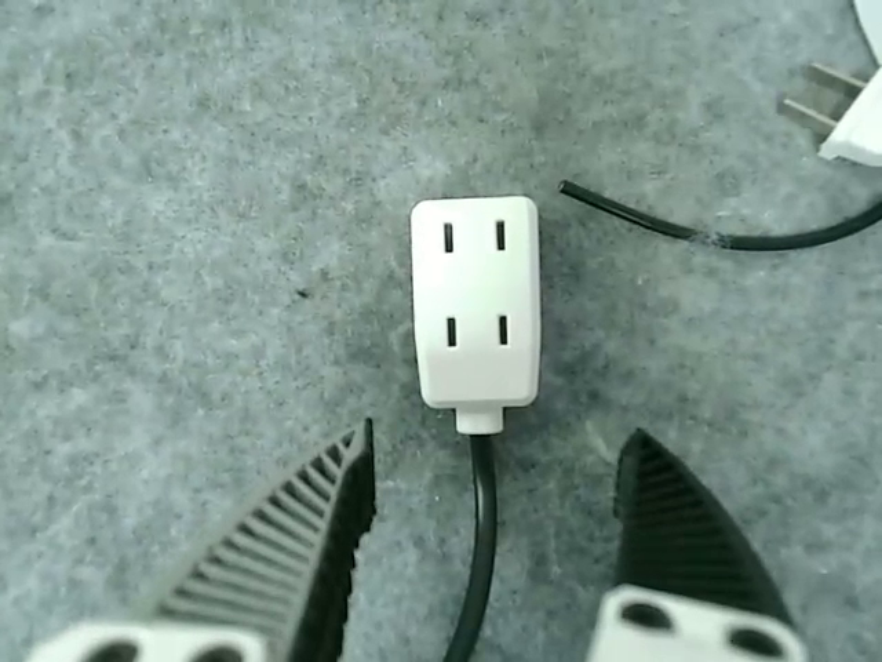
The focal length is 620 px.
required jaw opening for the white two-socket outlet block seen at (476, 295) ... 2.9 centimeters
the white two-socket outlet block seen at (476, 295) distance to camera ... 14.4 centimeters
